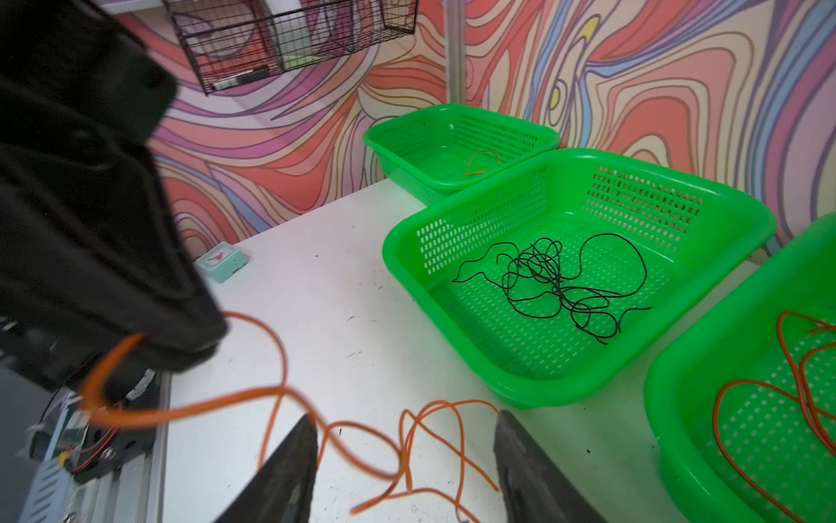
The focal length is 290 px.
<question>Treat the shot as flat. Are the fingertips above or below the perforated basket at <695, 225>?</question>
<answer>In the shot, the fingertips are below the perforated basket at <695, 225>.</answer>
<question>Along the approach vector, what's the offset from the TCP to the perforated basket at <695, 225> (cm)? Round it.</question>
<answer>In the gripper's forward direction, the gap from the tips to the perforated basket at <695, 225> measures 27 centimetres.</answer>
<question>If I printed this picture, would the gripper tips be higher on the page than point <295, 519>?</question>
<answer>Yes.</answer>
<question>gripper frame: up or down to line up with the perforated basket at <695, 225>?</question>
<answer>For pointing at the perforated basket at <695, 225>, the required vertical shift in the tool frame is down.</answer>
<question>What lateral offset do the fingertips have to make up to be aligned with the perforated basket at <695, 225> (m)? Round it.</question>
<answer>With respect to the gripper tips, the lateral displacement of the perforated basket at <695, 225> is 0.36 metres to the right.</answer>
